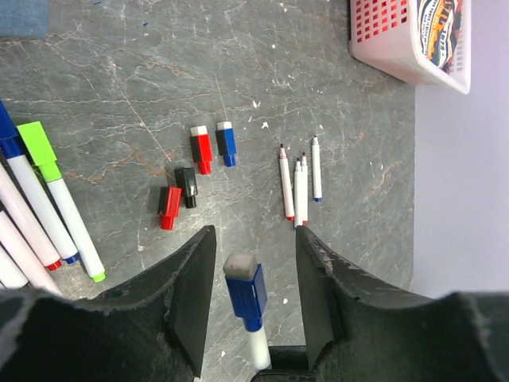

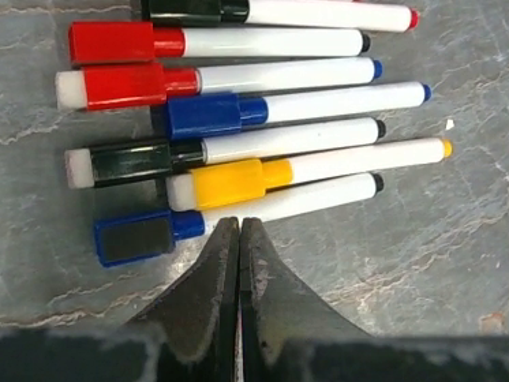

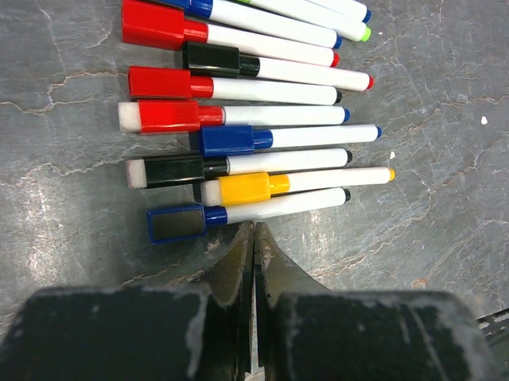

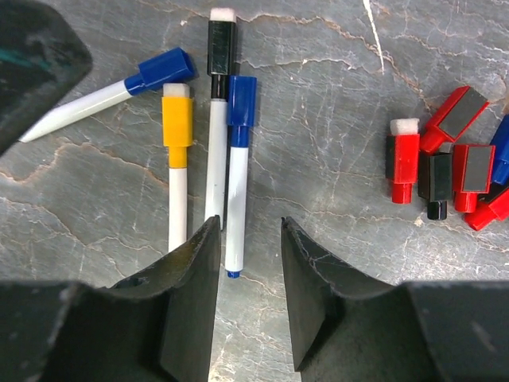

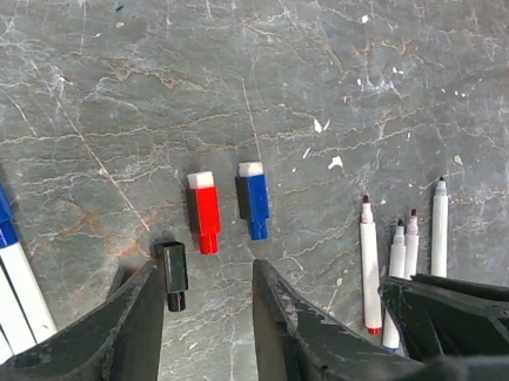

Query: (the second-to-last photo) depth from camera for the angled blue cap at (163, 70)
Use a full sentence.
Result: The estimated depth of the angled blue cap at (163, 70) from the camera is 146 mm.
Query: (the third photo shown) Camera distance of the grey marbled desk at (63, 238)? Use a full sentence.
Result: The grey marbled desk at (63, 238) lies at roughly 120 mm from the camera.
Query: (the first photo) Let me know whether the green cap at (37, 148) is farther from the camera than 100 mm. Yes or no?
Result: yes
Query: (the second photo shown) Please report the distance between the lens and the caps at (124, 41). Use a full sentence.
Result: The estimated depth of the caps at (124, 41) from the camera is 152 mm.
